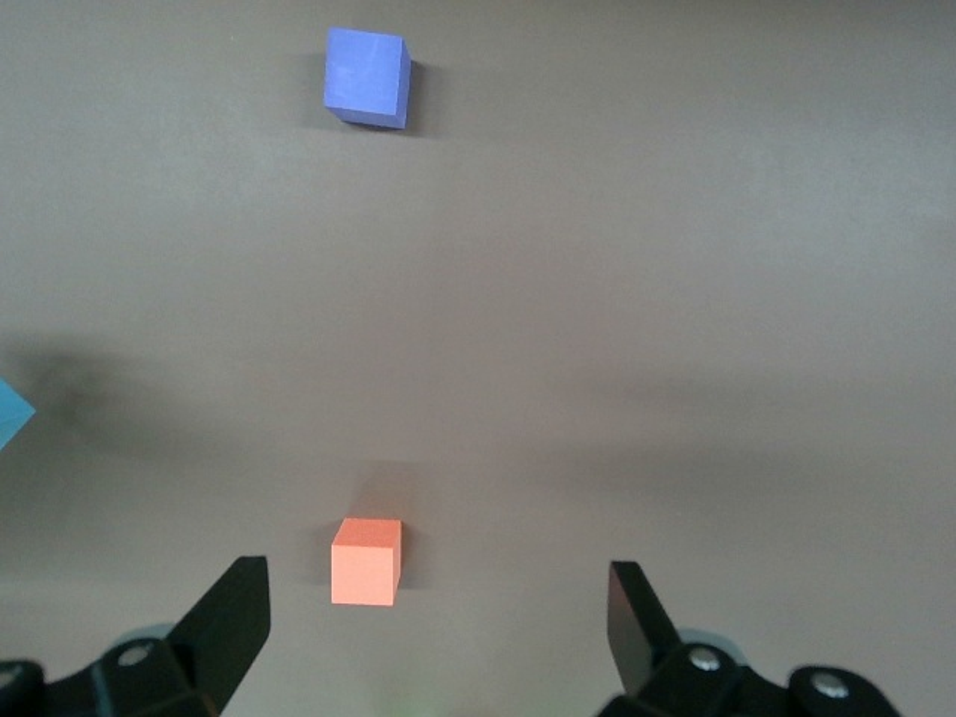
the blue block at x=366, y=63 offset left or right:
Left by 7.9 centimeters
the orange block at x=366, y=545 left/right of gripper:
Left
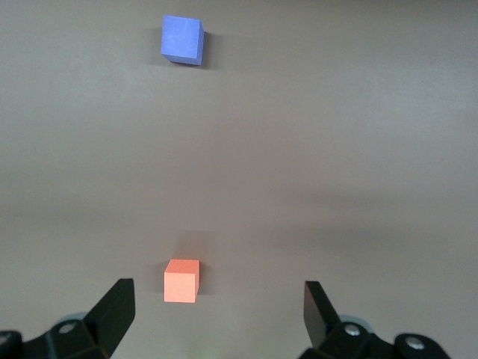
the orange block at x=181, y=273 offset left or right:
Left by 10.1 centimeters
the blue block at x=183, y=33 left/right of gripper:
Left
